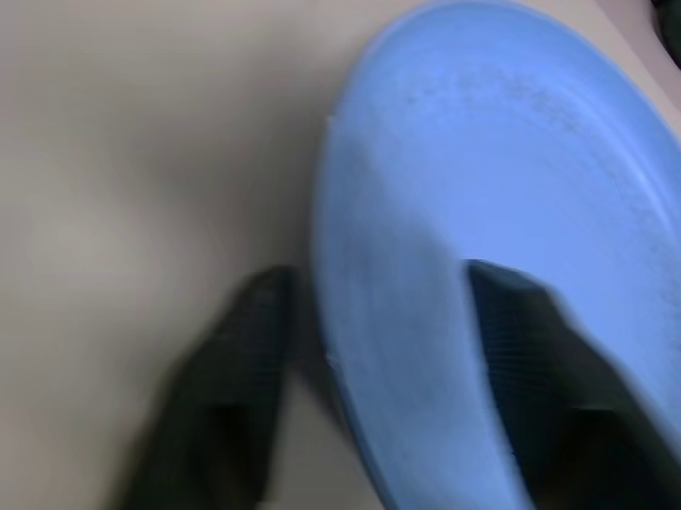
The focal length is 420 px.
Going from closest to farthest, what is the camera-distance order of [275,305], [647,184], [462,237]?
1. [275,305]
2. [462,237]
3. [647,184]

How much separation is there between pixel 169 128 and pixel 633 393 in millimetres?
113

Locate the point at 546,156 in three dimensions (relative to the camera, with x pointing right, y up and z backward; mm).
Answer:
(85, 40, -168)

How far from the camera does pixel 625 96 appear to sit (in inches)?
7.07

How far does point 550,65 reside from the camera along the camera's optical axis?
0.555 ft

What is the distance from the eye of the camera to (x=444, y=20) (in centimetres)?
14.3

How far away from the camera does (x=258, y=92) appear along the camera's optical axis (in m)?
0.121

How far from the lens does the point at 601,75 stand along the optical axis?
0.579ft

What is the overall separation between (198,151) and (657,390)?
19.1 cm

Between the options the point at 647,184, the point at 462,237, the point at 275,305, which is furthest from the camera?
the point at 647,184

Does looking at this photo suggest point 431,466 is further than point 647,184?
No

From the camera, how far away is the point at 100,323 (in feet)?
0.287

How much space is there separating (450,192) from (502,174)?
0.100 ft

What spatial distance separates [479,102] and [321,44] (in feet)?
0.201

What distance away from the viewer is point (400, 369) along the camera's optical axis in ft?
0.350

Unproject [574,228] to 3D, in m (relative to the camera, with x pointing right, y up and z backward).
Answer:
(0.097, 0.011, -0.170)

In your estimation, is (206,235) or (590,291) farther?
(590,291)

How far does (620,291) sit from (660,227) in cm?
4.1

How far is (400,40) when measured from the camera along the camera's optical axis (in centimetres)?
13.2

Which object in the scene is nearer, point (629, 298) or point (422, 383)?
point (422, 383)

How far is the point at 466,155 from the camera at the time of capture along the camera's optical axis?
14.7 centimetres

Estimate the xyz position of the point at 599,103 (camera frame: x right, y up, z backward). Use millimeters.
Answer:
(113, 65, -178)
